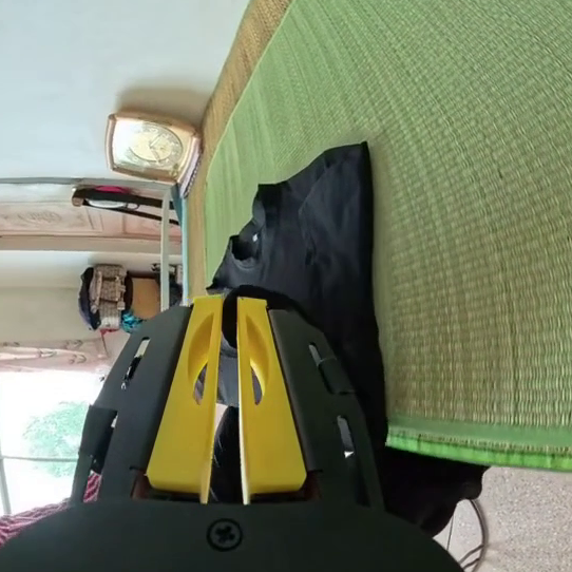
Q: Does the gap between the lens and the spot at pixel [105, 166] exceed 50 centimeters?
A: yes
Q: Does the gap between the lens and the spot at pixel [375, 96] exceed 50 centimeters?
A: no
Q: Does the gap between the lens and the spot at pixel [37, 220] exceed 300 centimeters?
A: no
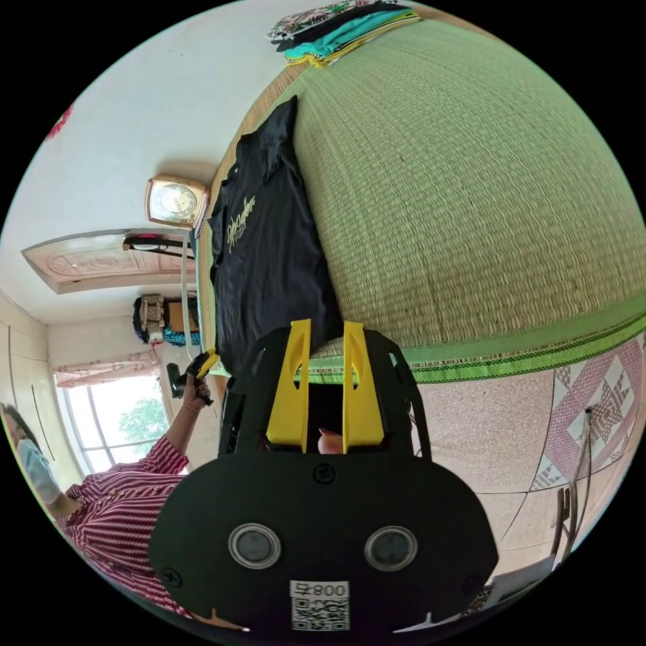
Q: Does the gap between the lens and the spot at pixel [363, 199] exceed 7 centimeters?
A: yes
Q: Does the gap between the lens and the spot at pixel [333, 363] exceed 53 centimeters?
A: no
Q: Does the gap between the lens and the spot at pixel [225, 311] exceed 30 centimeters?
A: yes
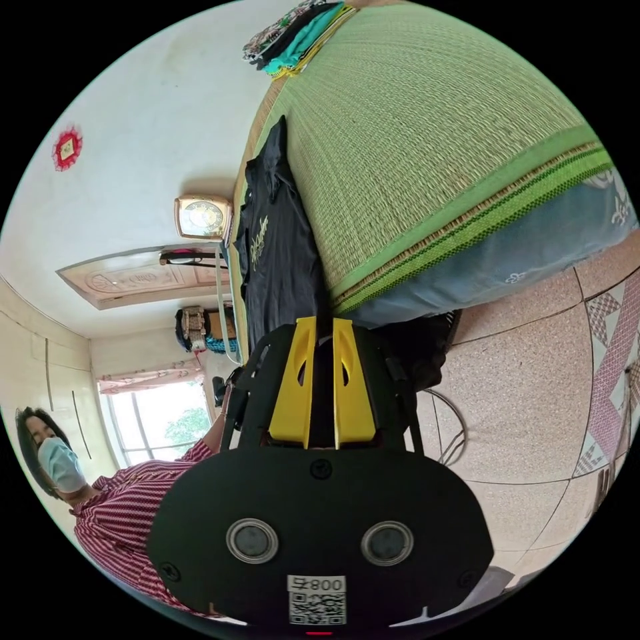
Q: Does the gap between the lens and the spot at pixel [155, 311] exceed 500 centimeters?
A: no
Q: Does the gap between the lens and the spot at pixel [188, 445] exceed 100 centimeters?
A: yes
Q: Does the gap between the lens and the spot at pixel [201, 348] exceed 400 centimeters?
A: no
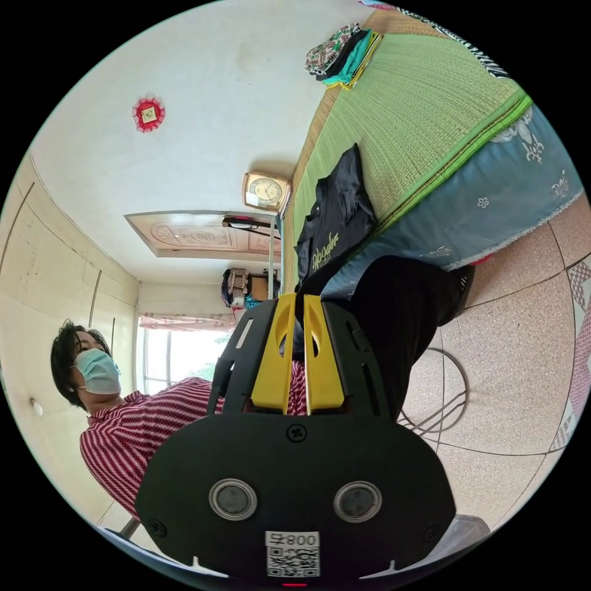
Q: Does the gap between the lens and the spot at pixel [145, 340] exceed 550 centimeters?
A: no
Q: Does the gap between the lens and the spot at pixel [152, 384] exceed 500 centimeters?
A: no
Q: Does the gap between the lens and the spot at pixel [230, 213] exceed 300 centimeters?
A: no
